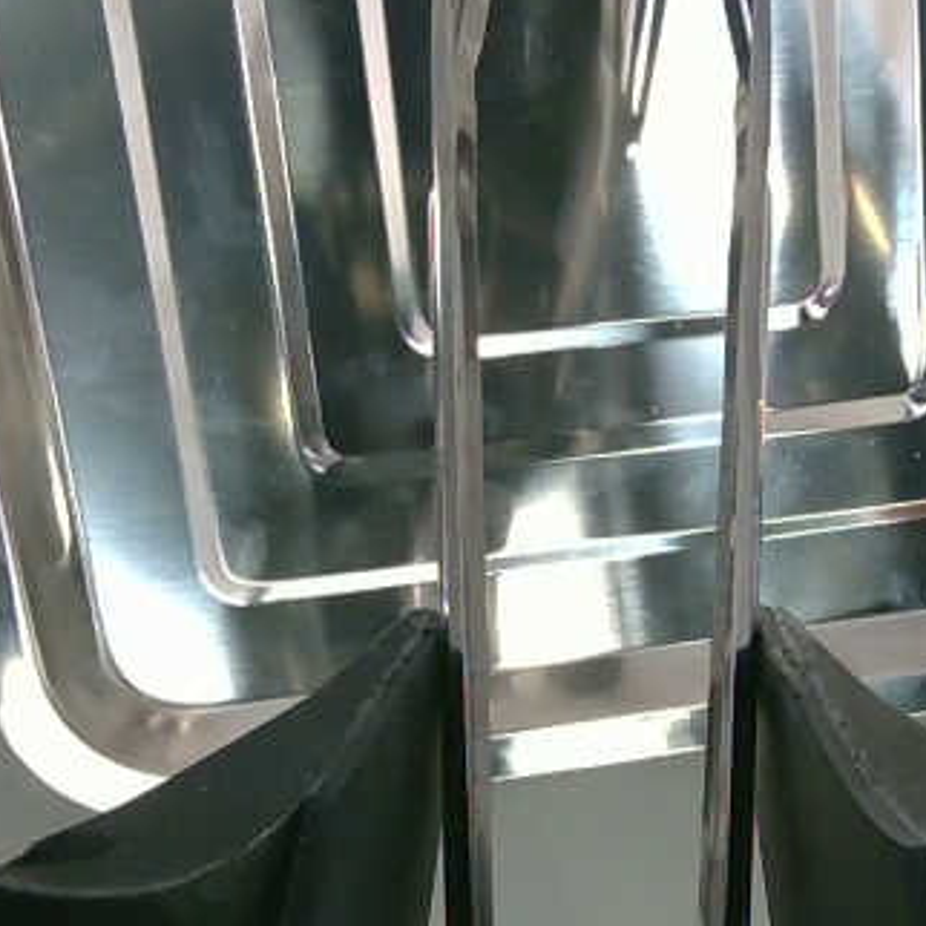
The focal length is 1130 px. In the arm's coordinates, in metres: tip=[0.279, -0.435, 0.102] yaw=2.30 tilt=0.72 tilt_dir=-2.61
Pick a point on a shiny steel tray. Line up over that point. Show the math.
Shiny steel tray: pixel (130, 18)
Going straight down, the gripper lands at: (532, 524)
Offset right in the image ~ -0.070 m
Offset up in the image ~ 0.094 m
Image right, in the arm's axes = (cos(yaw), sin(yaw)) = (cos(2.30), sin(2.30)) = (-0.666, 0.746)
Image up, in the arm's axes = (-sin(yaw), cos(yaw)) = (-0.746, -0.666)
Move = offset right * image right + offset up * image up = -0.070 * (-0.666, 0.746) + 0.094 * (-0.746, -0.666) = (-0.024, -0.115) m
Target = tip + move = (0.279, -0.435) + (-0.024, -0.115) = (0.255, -0.550) m
Length of the move = sqrt((-0.024)**2 + (-0.115)**2) = 0.117 m
Lined up before moving (within 0.02 m)? 0.117 >= 0.02, so no
